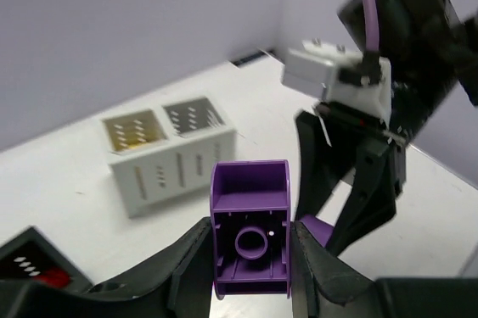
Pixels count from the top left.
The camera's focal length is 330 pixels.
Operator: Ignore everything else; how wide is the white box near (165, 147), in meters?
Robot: To fit around the white box near (165, 147), the fingers should spread 0.184 m.
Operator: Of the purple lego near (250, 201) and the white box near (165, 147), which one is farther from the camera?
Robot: Between the white box near (165, 147) and the purple lego near (250, 201), the one lying at greater depth is the white box.
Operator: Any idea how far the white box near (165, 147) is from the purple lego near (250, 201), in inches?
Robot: The segment joining the white box near (165, 147) and the purple lego near (250, 201) has a length of 14.3 in.
